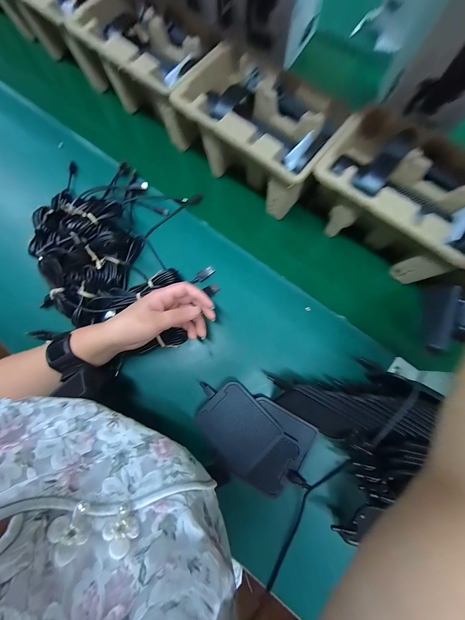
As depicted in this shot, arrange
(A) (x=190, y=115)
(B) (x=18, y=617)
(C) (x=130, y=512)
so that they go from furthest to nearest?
(A) (x=190, y=115)
(C) (x=130, y=512)
(B) (x=18, y=617)

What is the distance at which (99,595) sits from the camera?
0.122 meters

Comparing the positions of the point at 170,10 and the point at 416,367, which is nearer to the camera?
the point at 416,367

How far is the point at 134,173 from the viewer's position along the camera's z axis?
395mm

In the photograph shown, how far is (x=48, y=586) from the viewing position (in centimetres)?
11.5

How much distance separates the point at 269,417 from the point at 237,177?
410 mm

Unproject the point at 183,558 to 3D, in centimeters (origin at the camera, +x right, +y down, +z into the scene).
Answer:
(-2.9, 14.6, 13.1)

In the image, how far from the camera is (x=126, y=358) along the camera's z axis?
0.331m

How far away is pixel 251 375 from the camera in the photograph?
0.331 metres

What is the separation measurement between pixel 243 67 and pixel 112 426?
0.500 metres

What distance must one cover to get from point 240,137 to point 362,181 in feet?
0.566

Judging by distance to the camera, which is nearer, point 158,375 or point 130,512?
point 130,512

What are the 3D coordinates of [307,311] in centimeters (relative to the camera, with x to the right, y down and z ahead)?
(11.8, 0.2, 35.0)

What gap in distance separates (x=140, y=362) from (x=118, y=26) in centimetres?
54.2

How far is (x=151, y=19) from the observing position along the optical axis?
351 mm

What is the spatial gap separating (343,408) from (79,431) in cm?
26.8

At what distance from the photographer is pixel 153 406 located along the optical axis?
0.318 meters

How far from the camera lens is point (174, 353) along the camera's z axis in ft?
1.112

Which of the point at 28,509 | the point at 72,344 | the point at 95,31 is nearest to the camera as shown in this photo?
the point at 28,509

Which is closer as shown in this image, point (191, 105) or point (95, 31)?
point (191, 105)

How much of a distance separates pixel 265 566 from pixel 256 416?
0.178 meters

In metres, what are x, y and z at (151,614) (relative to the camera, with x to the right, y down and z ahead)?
(-0.039, 0.148, 0.108)

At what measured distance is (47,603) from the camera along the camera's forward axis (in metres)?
0.110
